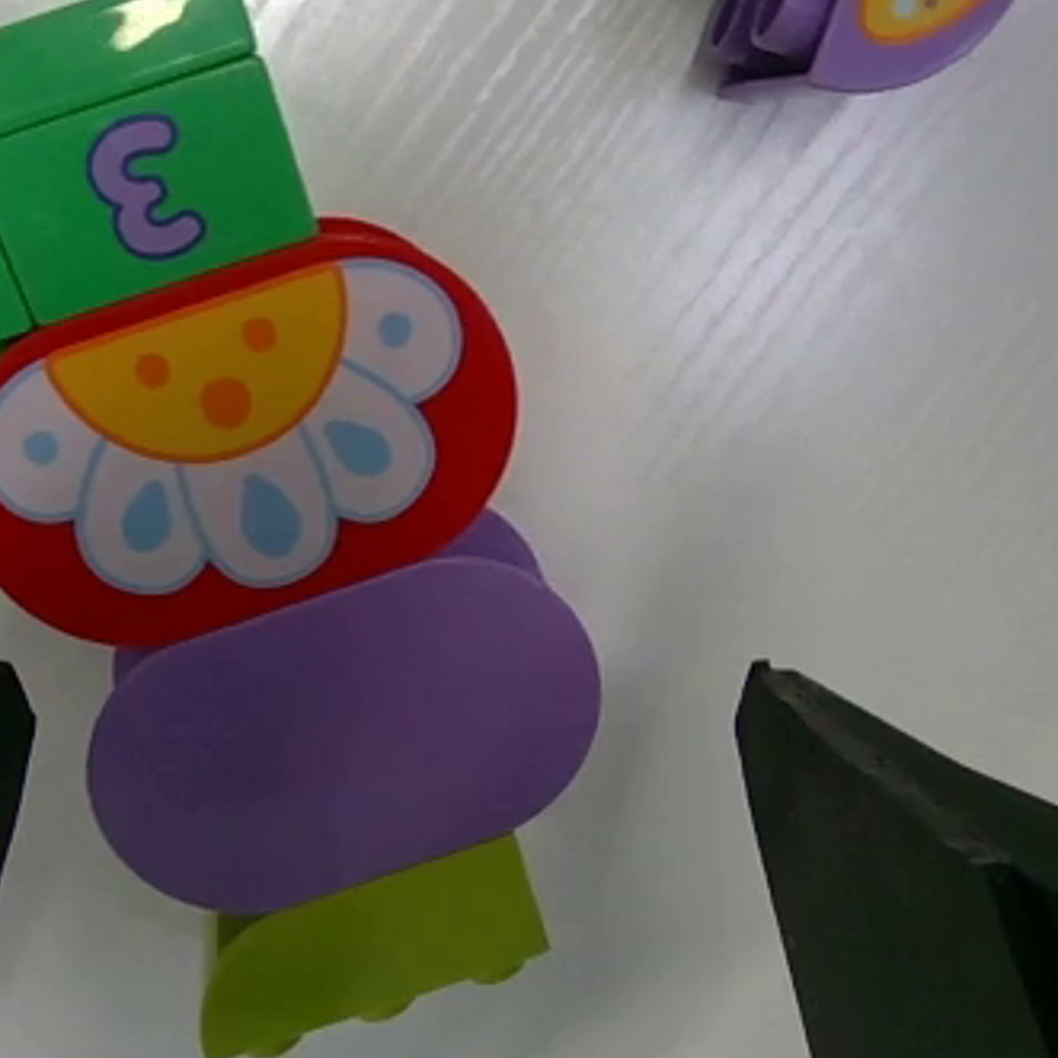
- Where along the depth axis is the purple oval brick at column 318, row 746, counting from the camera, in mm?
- It's roughly 150 mm from the lens.
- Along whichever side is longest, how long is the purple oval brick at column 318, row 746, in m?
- I make the purple oval brick at column 318, row 746 about 0.062 m.
